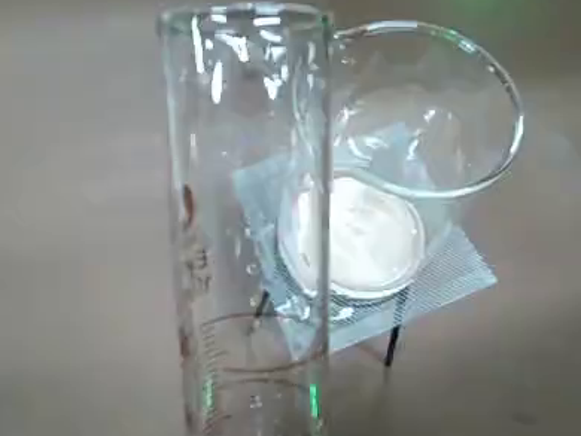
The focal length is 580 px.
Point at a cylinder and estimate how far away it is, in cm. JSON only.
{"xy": [246, 69], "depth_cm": 10.6}
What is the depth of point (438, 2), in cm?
62.7
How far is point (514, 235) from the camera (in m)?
0.522
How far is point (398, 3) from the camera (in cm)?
61.8
